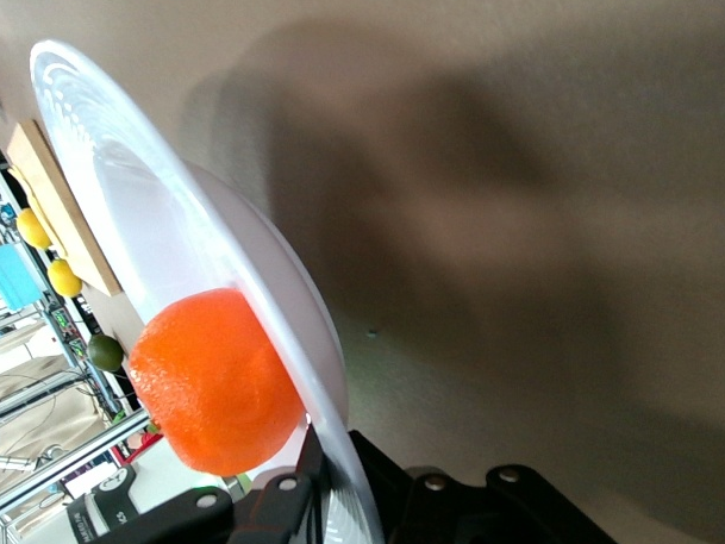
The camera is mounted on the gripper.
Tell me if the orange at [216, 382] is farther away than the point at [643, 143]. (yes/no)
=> Yes.
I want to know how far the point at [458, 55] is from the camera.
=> 11.2 centimeters.
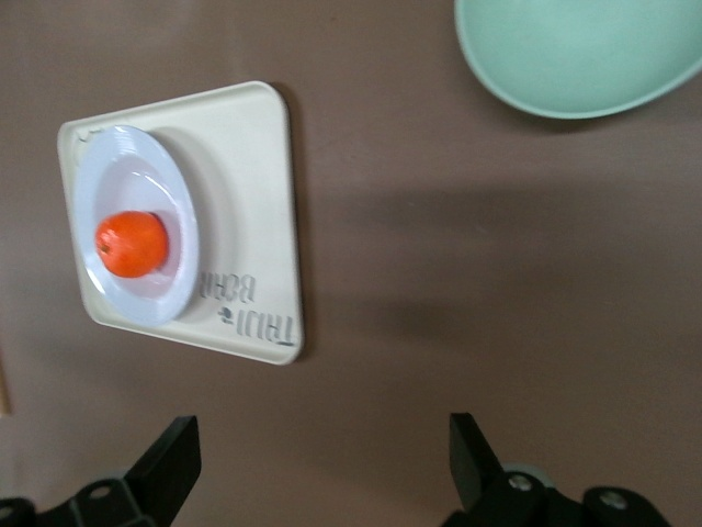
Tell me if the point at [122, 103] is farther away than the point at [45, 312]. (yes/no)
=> No.
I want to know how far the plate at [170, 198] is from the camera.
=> 47.0 centimeters.
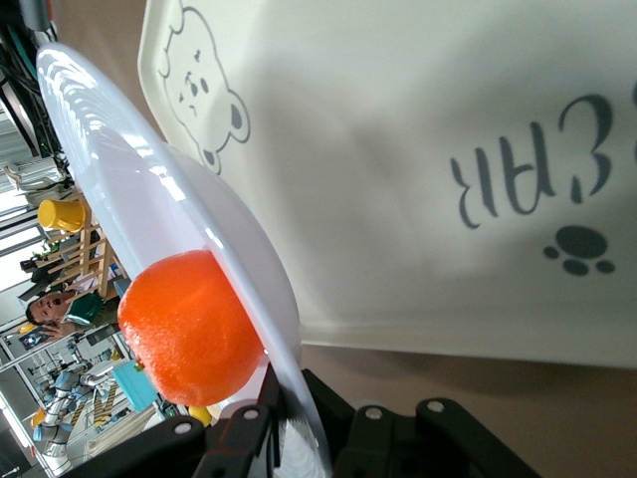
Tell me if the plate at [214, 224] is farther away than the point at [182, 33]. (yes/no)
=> No.
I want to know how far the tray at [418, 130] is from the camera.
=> 15.8 centimeters.
